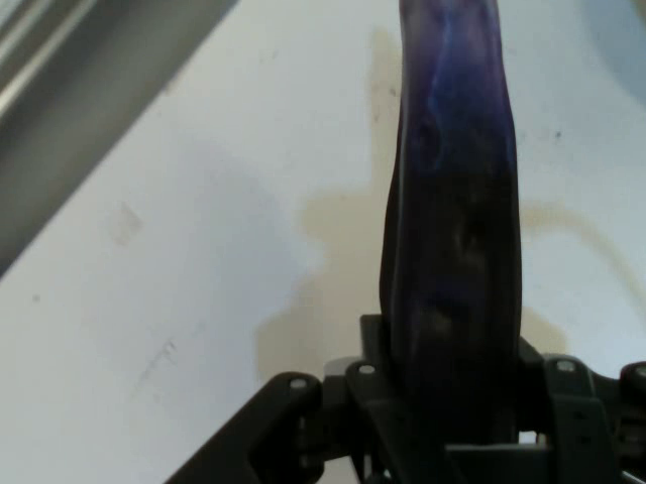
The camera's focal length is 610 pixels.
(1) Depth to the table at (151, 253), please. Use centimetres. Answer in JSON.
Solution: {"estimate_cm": 34.0}
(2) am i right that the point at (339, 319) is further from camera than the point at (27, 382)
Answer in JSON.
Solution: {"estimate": false}
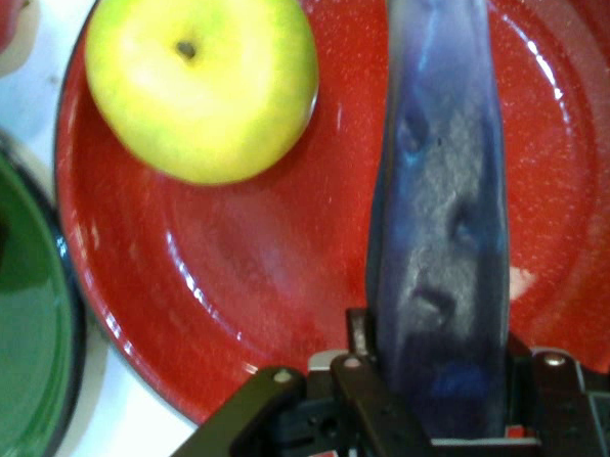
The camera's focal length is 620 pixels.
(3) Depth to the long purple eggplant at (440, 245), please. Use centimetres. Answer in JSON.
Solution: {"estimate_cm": 14.6}
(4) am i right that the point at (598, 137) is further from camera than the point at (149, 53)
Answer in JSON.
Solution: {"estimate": true}
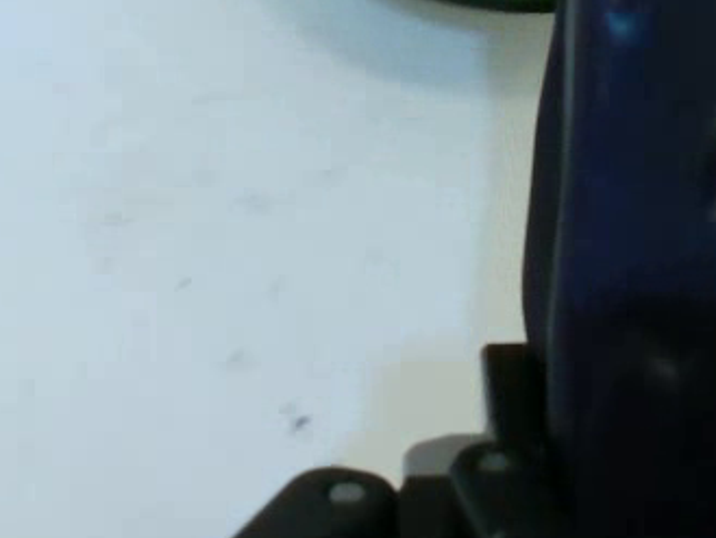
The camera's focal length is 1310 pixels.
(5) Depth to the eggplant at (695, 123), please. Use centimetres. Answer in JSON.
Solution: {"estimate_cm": 13.4}
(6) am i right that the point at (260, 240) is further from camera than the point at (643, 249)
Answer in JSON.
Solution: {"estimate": true}
